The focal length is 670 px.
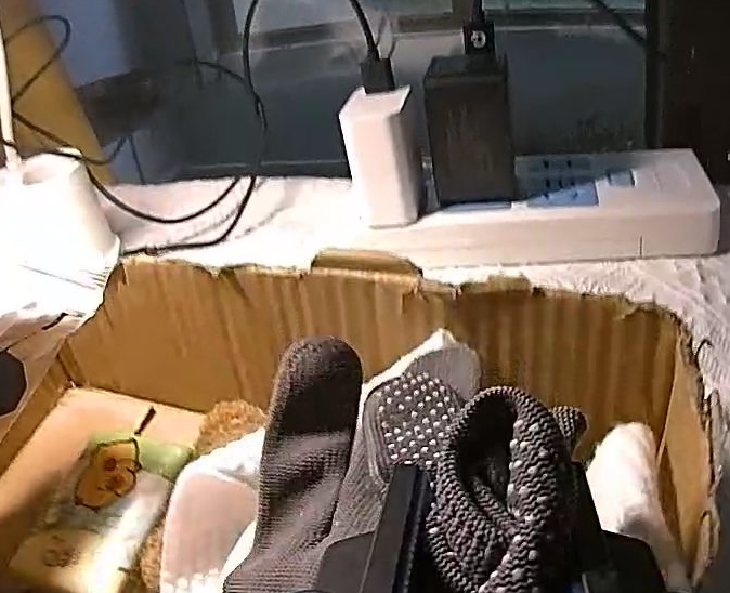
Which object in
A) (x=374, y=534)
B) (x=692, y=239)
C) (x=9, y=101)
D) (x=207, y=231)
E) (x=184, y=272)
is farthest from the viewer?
(x=207, y=231)

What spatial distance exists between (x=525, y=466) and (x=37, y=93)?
46.9 centimetres

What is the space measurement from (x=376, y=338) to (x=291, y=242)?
177 mm

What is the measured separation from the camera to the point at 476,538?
9.6 cm

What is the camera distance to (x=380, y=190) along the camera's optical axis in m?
0.308

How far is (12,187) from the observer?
34.5cm

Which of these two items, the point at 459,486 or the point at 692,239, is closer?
the point at 459,486

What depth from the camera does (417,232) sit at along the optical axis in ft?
1.033

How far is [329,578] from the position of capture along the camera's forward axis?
0.287 feet

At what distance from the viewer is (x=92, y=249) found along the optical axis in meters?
0.370

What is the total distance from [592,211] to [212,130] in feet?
1.090

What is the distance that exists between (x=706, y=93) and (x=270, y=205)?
280 millimetres

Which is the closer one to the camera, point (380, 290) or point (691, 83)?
point (380, 290)

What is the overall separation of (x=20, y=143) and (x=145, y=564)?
16.09 inches

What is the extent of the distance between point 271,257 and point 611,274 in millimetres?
180

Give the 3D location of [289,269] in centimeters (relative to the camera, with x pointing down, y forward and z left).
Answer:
(-0.8, 20.9, 2.4)

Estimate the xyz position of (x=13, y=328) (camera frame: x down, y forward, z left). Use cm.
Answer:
(0.9, 17.8, 10.5)

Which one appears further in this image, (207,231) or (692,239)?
(207,231)

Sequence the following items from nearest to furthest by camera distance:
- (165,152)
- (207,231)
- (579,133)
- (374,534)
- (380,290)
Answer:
1. (374,534)
2. (380,290)
3. (207,231)
4. (579,133)
5. (165,152)

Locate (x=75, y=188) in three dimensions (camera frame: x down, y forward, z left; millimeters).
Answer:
(-60, 352, 167)

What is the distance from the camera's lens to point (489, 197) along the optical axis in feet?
1.024

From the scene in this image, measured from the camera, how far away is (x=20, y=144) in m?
0.470

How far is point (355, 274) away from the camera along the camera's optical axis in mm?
200
